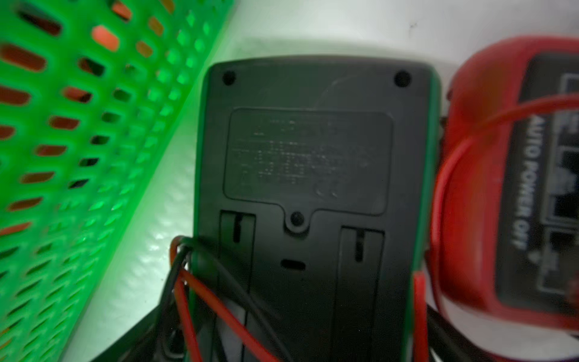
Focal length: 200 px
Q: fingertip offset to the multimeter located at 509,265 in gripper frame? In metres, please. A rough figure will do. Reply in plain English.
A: About 0.06 m right, 0.04 m up and 0.02 m back.
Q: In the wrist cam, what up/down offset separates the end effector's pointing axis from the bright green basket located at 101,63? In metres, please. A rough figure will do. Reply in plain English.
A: Looks like 0.09 m up.
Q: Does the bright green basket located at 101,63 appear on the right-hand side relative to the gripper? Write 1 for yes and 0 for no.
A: 0
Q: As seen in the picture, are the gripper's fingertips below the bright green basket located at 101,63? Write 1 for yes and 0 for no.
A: 1.
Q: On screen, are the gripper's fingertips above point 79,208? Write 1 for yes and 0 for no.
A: 0.
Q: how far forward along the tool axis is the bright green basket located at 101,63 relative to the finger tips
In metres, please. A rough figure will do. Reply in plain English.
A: 0.01 m from the fingertips.
